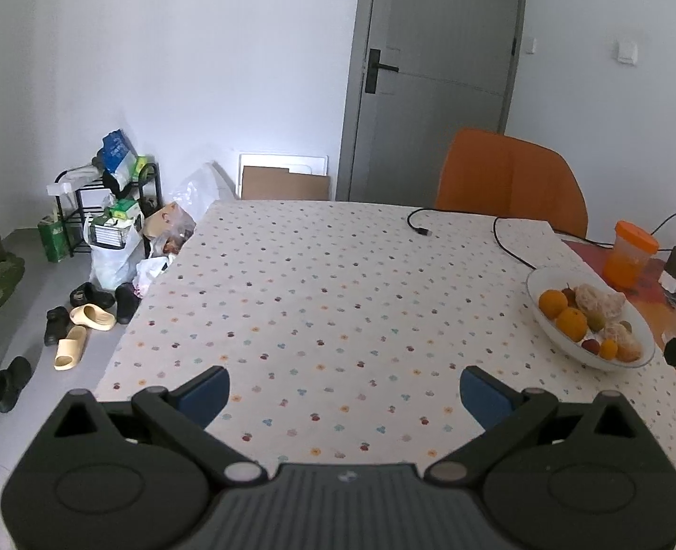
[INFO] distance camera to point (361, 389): 29.6cm
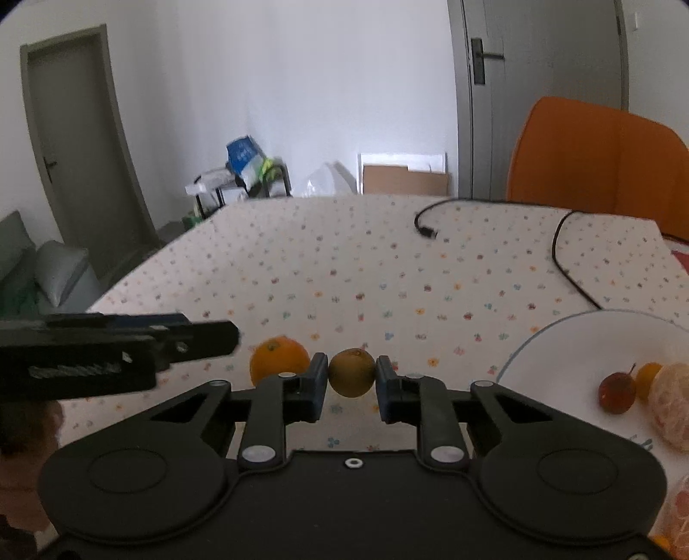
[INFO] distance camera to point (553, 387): 14.8cm
